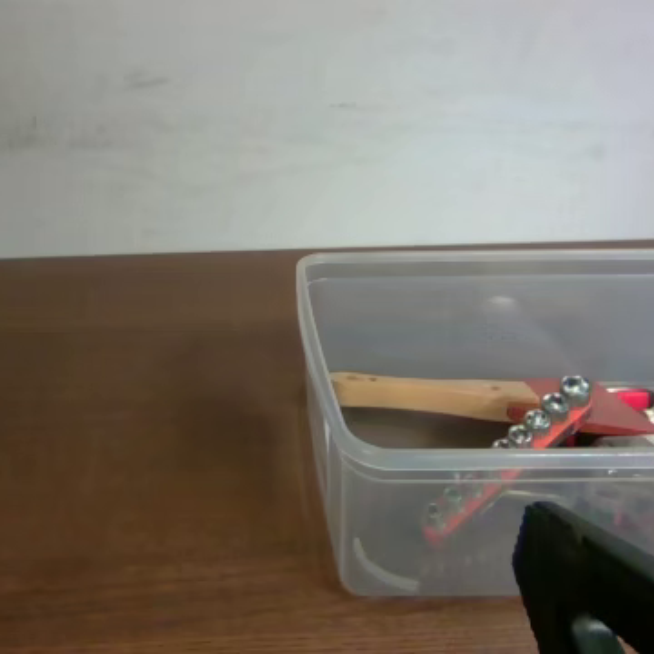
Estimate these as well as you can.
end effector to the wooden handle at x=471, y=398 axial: 235 mm.
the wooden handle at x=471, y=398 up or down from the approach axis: Down.
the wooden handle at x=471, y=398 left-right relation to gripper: Right.
